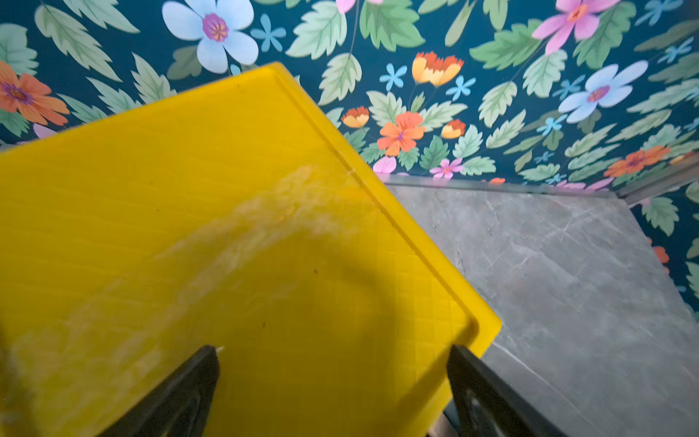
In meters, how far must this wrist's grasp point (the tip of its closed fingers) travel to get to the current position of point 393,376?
0.028

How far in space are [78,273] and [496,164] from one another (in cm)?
55.8

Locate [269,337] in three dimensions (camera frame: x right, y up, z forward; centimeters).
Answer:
(-2.8, -4.5, 10.1)

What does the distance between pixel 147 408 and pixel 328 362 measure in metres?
0.060

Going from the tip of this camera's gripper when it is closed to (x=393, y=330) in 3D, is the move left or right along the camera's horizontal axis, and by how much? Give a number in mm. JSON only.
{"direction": "right", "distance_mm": 25}

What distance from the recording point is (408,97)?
0.329 m

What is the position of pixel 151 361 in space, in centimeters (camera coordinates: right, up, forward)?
(-6.9, -4.9, 9.1)

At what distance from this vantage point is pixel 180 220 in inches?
4.46

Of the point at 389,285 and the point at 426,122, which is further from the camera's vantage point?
the point at 426,122

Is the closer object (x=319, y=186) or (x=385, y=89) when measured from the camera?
(x=319, y=186)

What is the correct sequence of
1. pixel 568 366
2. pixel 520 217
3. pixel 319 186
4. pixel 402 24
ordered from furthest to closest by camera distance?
pixel 520 217 → pixel 568 366 → pixel 402 24 → pixel 319 186

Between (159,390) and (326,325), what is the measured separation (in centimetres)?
5.9

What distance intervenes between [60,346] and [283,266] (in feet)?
0.268

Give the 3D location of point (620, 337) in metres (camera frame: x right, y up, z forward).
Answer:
(0.472, -0.182, 0.406)

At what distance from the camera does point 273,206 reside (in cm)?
12.4

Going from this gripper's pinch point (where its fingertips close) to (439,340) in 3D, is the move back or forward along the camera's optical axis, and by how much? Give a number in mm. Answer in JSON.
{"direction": "forward", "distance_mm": 18}

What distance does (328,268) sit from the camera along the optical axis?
0.383 feet

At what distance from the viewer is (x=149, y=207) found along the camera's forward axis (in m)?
0.113

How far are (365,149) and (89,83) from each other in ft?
1.181

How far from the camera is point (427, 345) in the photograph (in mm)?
112

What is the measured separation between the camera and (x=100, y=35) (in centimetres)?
24.6

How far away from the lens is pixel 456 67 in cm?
29.9

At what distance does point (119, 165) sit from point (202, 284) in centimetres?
7.1

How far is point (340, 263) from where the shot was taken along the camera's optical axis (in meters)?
0.119

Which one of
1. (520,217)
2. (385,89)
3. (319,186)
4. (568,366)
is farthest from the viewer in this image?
(520,217)

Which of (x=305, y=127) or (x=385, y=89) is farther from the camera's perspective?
(x=385, y=89)

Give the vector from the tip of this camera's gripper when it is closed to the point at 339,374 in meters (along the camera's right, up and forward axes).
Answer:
(0.000, -0.009, 0.005)
